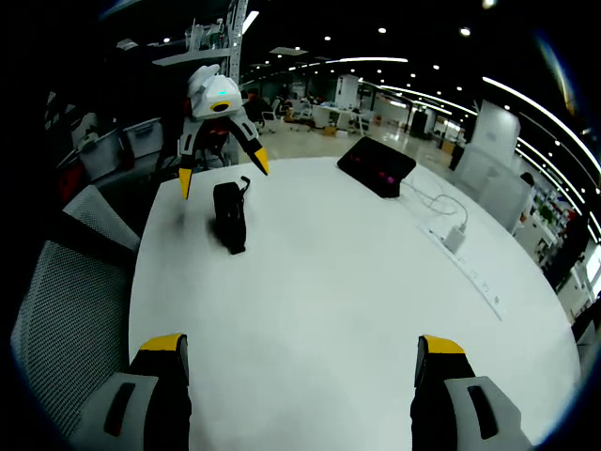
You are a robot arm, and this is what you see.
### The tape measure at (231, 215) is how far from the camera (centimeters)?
Estimated at 29.2 cm.

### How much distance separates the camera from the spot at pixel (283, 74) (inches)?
The spot at pixel (283, 74) sits about 164.1 in away.

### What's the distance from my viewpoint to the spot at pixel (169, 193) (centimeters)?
It's roughly 43.7 cm from the lens.

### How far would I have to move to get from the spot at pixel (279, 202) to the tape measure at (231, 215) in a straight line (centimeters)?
~13.6 cm

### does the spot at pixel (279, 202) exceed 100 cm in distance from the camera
No.

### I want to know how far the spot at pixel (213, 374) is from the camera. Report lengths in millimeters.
Roughly 161 mm from the viewpoint.

